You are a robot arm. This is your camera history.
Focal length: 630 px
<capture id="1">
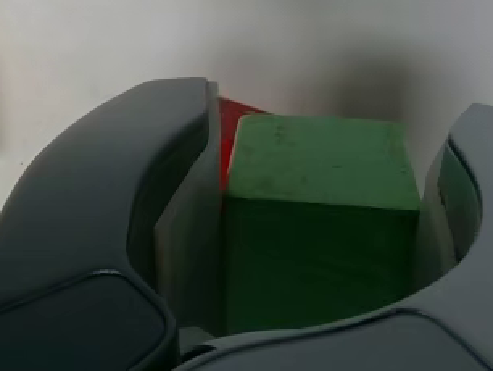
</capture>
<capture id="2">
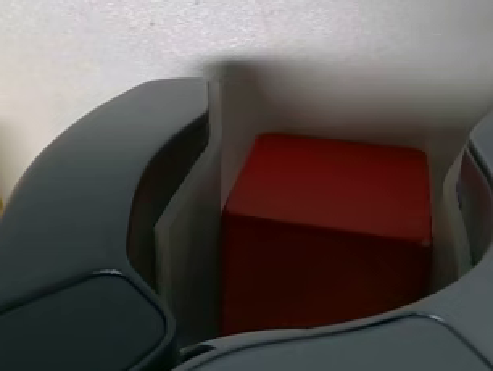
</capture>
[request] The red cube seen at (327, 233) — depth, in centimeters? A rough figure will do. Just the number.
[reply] 12
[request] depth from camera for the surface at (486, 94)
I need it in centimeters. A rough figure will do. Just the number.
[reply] 14
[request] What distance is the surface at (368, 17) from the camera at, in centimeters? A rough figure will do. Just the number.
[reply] 14
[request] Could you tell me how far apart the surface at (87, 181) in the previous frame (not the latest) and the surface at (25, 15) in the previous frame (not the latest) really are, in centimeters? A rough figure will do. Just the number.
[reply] 17
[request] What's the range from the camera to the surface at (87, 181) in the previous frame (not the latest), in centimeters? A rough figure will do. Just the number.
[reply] 9
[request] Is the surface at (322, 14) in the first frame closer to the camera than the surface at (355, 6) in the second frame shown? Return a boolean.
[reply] False
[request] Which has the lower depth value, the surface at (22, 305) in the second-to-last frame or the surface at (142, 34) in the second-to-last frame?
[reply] surface at (22, 305) in the second-to-last frame
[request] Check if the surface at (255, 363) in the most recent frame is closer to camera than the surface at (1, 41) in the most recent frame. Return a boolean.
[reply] True
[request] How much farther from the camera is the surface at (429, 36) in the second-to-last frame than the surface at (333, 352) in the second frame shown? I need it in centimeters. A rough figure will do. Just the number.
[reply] 17
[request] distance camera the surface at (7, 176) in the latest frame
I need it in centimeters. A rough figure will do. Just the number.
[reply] 18
